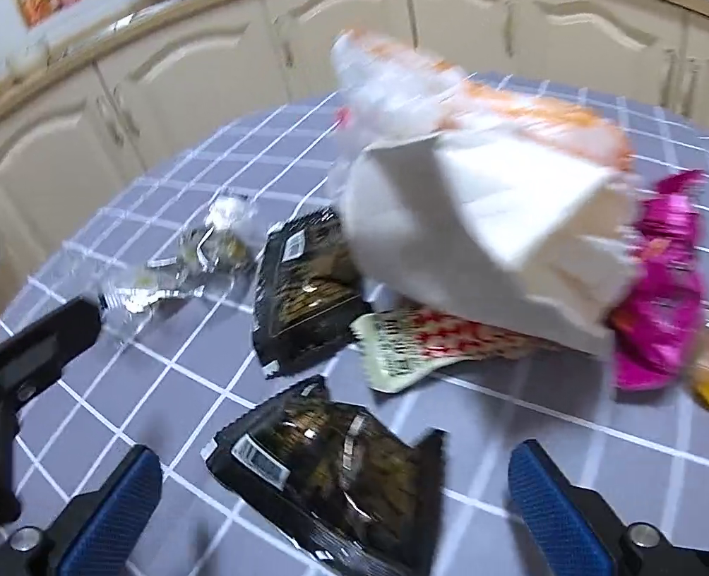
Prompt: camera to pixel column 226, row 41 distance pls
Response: Its depth is about 922 mm.

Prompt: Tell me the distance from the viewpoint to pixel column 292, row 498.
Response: 114 mm or so.

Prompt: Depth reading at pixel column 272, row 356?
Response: Roughly 159 mm from the viewpoint.

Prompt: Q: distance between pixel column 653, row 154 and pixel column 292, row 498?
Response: About 285 mm apart.

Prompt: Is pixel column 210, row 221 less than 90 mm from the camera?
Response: Nope

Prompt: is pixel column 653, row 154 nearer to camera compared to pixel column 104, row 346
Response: Nope

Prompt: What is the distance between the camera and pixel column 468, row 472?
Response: Roughly 124 mm.

